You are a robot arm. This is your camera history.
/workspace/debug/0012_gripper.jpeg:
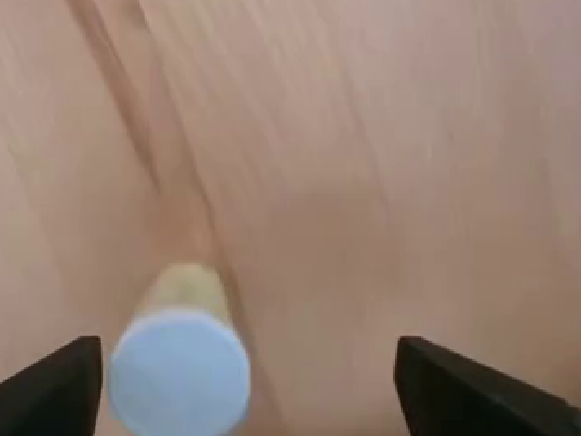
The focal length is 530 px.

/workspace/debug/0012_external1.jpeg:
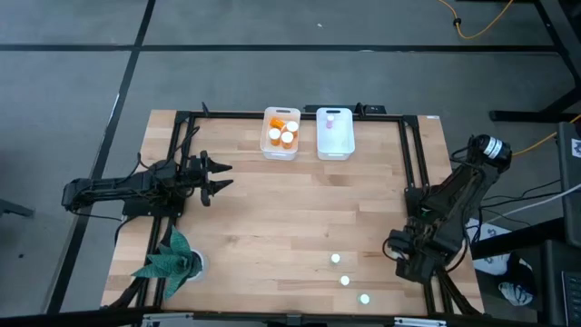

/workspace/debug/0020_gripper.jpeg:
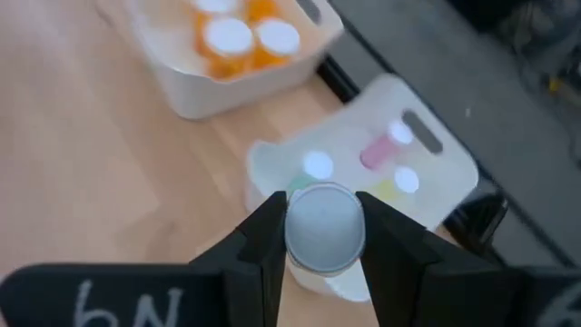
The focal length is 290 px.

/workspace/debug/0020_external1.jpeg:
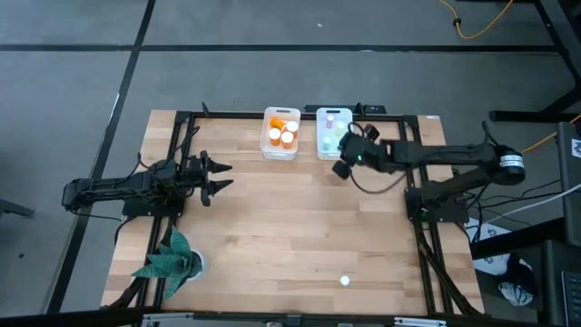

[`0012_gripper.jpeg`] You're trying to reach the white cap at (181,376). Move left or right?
left
